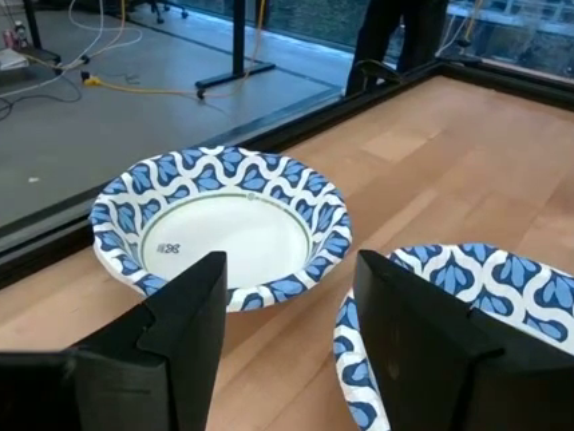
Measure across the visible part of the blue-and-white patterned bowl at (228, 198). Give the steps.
Physical size ≈ 17.2 cm
Opposite edges: (94, 205), (346, 249)
Size in pixels = √((346 - 94)² + (249 - 205)²) = 256 px
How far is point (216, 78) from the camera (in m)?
2.919
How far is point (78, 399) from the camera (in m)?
0.036
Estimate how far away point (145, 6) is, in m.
4.228
